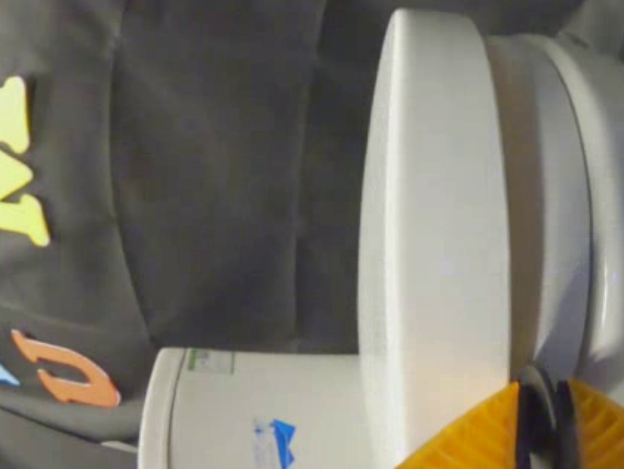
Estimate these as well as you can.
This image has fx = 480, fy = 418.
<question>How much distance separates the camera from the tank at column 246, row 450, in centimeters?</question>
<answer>50.0cm.</answer>
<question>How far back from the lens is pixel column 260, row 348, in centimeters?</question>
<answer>122.1cm.</answer>
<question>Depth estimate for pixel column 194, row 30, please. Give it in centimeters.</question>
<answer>82.4cm.</answer>
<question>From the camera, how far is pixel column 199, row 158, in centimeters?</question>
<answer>95.5cm.</answer>
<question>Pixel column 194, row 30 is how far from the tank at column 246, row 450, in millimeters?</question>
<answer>775mm.</answer>
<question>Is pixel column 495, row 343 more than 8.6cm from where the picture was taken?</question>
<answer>Yes.</answer>
